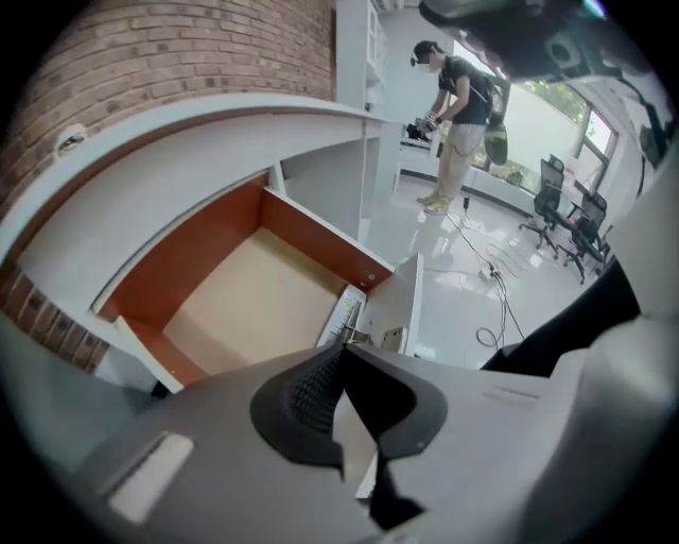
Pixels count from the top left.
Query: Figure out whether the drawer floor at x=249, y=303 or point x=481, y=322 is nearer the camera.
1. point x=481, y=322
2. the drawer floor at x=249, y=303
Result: 2. the drawer floor at x=249, y=303
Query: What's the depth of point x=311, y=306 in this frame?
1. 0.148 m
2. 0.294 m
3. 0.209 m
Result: 2. 0.294 m
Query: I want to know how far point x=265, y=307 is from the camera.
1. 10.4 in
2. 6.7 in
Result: 1. 10.4 in
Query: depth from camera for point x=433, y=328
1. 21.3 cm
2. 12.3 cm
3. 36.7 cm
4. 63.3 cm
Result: 4. 63.3 cm
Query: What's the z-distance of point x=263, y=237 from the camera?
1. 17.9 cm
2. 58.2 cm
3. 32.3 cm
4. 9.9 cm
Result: 3. 32.3 cm
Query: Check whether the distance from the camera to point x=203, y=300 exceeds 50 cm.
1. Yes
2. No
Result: 2. No
